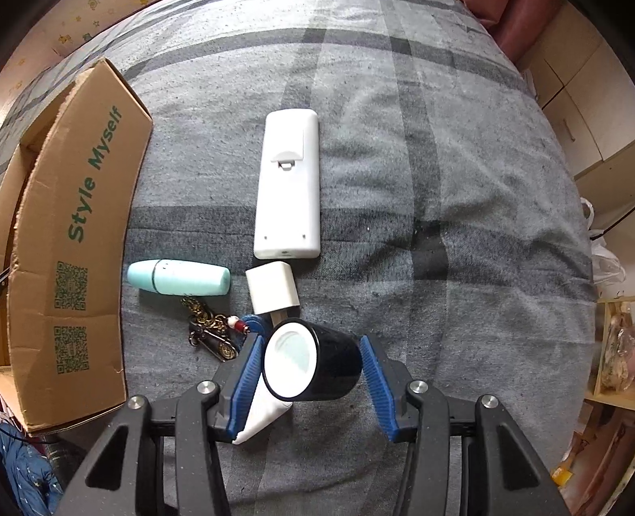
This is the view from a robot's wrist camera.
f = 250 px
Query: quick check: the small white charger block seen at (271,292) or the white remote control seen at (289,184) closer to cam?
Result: small white charger block
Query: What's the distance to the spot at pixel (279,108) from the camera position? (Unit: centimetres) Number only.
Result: 20.4
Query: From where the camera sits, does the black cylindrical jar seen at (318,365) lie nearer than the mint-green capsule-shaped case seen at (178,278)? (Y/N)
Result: Y
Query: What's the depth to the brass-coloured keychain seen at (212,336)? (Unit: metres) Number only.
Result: 0.159
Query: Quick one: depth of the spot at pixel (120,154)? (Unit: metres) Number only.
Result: 0.161
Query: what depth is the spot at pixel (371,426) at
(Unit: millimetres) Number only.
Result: 141
